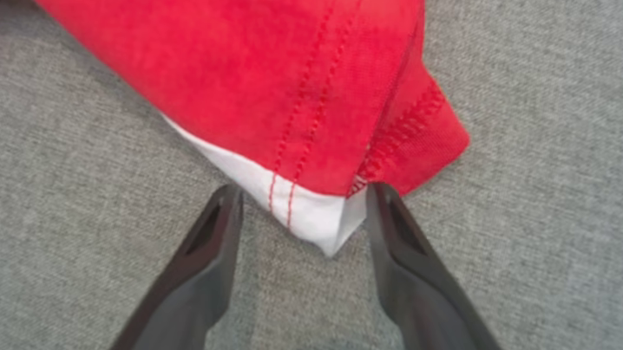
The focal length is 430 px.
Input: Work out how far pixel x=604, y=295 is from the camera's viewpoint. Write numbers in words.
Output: Ten centimetres.
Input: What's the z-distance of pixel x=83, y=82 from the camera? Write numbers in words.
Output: Eleven centimetres.
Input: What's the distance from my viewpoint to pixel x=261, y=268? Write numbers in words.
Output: Ten centimetres.
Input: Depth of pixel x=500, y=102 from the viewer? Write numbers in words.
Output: Eleven centimetres.
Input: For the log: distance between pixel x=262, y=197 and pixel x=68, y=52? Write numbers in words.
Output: Seven centimetres.
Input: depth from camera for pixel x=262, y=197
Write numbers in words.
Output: Ten centimetres.
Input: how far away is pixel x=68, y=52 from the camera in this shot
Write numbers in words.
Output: Eleven centimetres.
